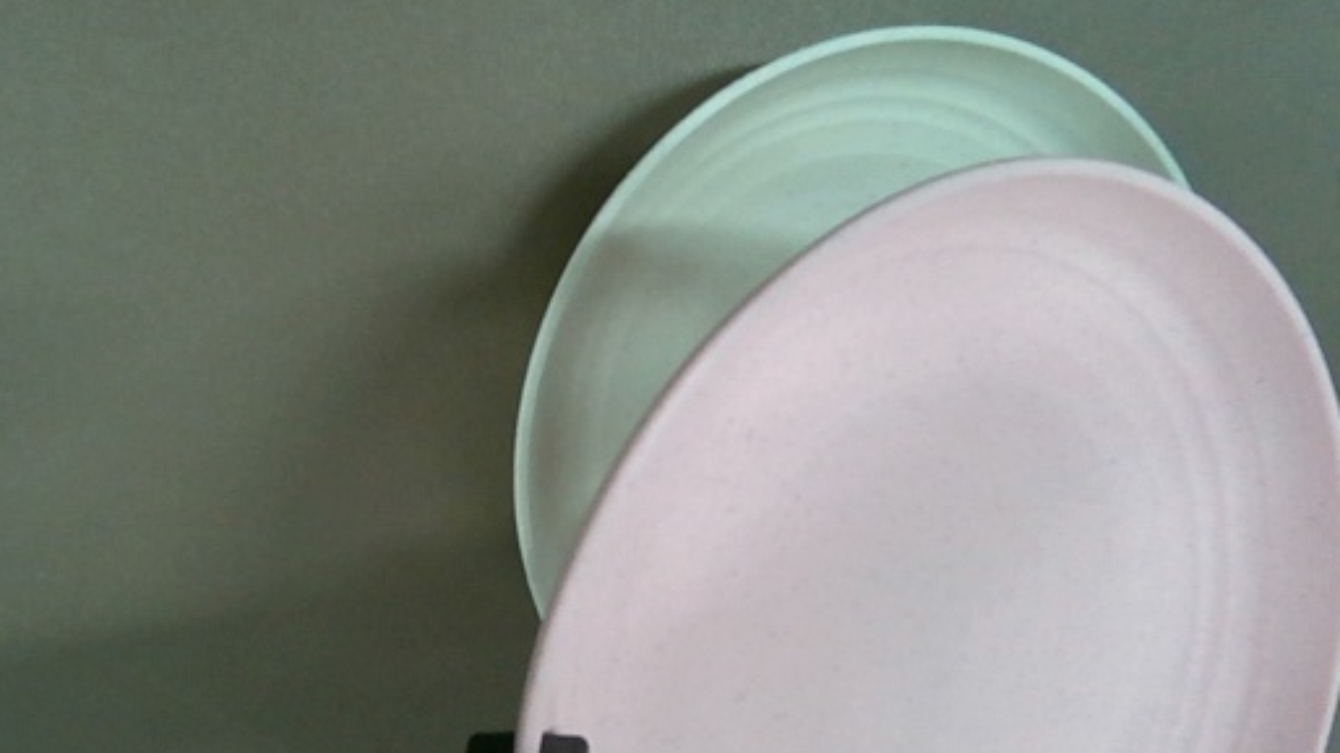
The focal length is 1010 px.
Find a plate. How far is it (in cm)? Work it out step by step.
Location: (853, 118)
Edges: (517, 428), (1061, 59)
Size in pixels = sqrt((1061 - 517)^2 + (428 - 59)^2) = 657 px
Actual size ≈ 15.7 cm
Depth = focal length * actual size / size in pixels = 1010 * 15.7 / 657 = 24.1 cm
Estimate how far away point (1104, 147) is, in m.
0.257
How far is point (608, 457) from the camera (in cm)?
24.6
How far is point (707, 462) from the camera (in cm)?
17.2
